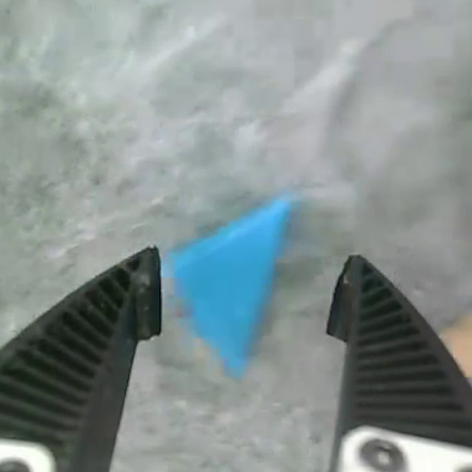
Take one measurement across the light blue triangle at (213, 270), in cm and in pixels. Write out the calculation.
Real size ≈ 2.8 cm
Endpoints: (169, 256), (271, 288)
Apparent size = √((271 − 169)² + (288 − 256)²) = 107 px
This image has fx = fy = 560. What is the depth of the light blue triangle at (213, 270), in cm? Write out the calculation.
Distance from the camera = focal length × real size / apparent size = 560 × 2.8 / 107 = 14.7 cm
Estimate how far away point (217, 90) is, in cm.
13.3
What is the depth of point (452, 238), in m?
0.142
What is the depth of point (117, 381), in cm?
10.0
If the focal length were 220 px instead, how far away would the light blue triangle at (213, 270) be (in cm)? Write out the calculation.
Distance from the camera = focal length × real size / apparent size = 220 × 2.8 / 107 = 5.8 cm
